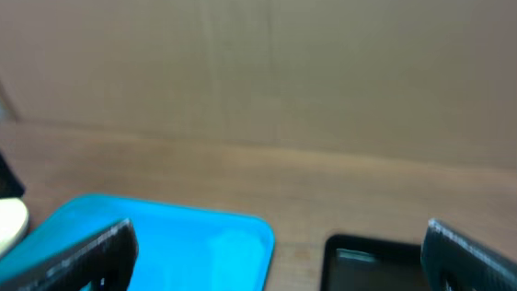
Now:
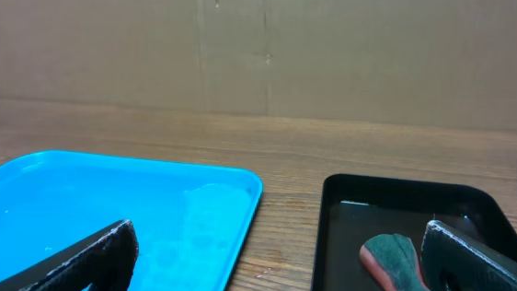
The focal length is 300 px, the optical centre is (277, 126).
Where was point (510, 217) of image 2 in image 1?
hidden
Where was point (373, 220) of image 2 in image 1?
[367, 275]
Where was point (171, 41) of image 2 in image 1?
[187, 81]
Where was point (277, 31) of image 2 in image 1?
[285, 76]
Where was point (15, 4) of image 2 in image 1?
[43, 46]
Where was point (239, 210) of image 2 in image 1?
[255, 262]
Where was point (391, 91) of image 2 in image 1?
[392, 129]
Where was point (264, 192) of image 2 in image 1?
[276, 242]
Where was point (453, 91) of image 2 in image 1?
[450, 130]
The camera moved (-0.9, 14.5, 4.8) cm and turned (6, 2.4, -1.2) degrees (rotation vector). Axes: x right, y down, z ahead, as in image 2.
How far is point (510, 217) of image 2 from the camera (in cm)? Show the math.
Match in image 1: hidden, so can't triangulate
Estimated depth ≈ 35.6 cm
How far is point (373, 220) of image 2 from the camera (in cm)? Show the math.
Match in image 1: (367, 275)
Lens distortion: small
With the camera's turn undone = (367, 275) rotated by (-6, -2.4, 1.2) degrees = (355, 316)
Shift in y = 316 - 220 = 96 px
Pixels from centre = 316 - 126 = 190 px
Depth = (focal length · move down - pixels from centre · move ahead) / shift = (300 · 14.5 - 190 · 4.8) / 96 = (4350 - 912) / 96 = 3438 / 96 = 35.8 cm
